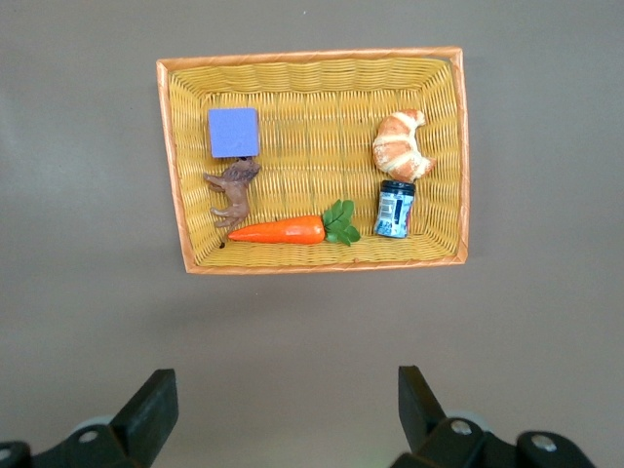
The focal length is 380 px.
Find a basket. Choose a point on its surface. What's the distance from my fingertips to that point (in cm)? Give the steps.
Where the fingertips would meet: pixel (289, 372), depth ≈ 16.4 cm
Basket: pixel (322, 102), depth ≈ 54.3 cm
Ahead = object depth − fingertip depth = 54.3 − 16.4 = 37.9 cm
Right of the fingertips ≈ 2.2 cm
Down from the fingertips ≈ -25.1 cm
Distance = √(ahead² + right² + down²) = √(37.9² + 2.2² + (-25.1)²) = 45.5 cm
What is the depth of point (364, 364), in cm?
60.8
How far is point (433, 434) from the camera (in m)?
0.104
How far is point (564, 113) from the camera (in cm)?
54.9
